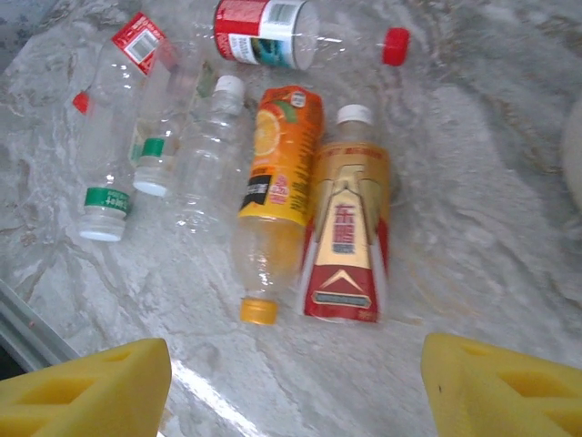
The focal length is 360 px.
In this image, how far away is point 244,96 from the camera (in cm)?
39.4

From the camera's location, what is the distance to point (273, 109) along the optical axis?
0.306 metres

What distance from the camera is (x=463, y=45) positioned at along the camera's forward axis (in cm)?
34.7

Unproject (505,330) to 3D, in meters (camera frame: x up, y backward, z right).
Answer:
(-0.086, -0.269, 0.163)

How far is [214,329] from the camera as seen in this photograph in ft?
1.070

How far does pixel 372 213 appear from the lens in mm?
258

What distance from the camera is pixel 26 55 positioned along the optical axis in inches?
20.17

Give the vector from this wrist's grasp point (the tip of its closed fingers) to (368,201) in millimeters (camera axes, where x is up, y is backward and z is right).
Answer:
(48, -167, 55)

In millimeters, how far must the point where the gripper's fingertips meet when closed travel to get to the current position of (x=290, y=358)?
225

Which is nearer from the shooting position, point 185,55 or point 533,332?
point 533,332

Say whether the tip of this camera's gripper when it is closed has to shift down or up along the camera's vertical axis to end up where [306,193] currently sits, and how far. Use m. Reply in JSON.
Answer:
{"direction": "up", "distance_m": 0.057}

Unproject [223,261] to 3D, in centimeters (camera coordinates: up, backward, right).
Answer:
(-4.1, -34.3, -6.7)

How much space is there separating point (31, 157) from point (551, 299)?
578 mm

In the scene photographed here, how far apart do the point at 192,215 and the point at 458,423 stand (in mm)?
323

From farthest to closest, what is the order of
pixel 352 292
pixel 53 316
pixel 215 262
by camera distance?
pixel 53 316 → pixel 215 262 → pixel 352 292

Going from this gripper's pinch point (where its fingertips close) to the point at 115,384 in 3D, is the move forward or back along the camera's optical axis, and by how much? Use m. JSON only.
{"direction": "back", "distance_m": 0.025}

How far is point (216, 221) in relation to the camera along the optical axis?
0.357 meters

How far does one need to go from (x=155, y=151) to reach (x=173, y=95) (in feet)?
0.327

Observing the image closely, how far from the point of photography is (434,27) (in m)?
0.361

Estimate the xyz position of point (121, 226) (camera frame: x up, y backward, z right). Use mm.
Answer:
(-8, -365, -176)

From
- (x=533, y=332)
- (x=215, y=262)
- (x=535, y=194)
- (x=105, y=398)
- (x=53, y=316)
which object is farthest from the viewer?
(x=53, y=316)

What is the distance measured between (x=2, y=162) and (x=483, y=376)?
582mm

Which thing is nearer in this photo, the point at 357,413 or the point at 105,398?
the point at 105,398

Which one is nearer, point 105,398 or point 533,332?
point 105,398

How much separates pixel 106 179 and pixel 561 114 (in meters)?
0.462

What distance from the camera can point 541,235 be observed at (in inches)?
11.10

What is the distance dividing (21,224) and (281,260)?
0.347 meters
